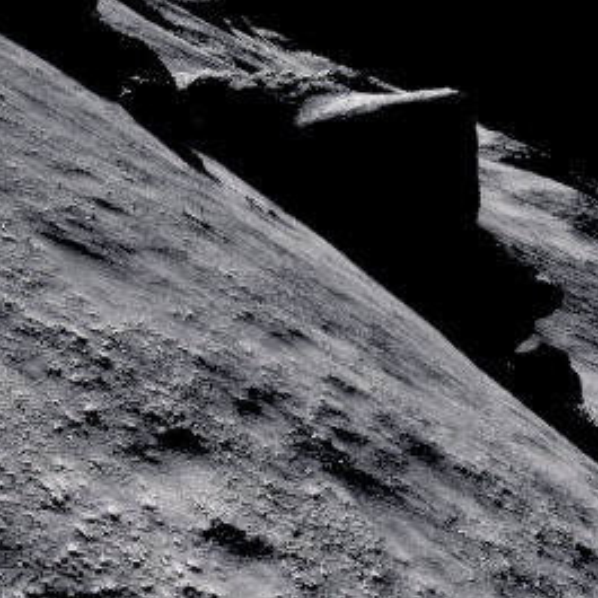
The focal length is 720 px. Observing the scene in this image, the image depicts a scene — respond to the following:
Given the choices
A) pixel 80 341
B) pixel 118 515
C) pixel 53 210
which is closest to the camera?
pixel 118 515

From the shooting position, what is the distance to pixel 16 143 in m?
10.3

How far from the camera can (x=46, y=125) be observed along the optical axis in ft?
39.4

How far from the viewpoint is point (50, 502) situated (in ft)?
16.6

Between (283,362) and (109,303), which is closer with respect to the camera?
(109,303)

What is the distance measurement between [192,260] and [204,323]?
1.82m

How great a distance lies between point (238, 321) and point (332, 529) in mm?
3242

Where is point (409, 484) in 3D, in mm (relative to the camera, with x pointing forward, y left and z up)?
(8768, -1094, -1881)

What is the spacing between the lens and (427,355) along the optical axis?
14823 millimetres

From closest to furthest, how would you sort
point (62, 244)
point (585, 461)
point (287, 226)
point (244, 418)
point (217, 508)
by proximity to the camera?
1. point (217, 508)
2. point (244, 418)
3. point (62, 244)
4. point (585, 461)
5. point (287, 226)

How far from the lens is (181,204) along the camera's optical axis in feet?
42.1

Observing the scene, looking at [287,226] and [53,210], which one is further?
[287,226]

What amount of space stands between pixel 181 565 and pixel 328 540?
176 centimetres

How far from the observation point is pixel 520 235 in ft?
261

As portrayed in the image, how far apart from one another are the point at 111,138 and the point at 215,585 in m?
10.2

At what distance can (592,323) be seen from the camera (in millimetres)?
61720

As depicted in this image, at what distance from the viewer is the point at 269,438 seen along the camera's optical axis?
765 cm

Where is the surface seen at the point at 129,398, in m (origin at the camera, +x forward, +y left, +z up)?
(6.66, 1.55, -0.86)

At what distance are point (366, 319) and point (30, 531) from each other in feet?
31.9

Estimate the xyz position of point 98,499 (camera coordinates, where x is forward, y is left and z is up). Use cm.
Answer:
(538, 146, -138)

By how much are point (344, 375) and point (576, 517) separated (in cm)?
371

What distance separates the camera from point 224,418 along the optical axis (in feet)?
24.3

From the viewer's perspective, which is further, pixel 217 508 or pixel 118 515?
pixel 217 508
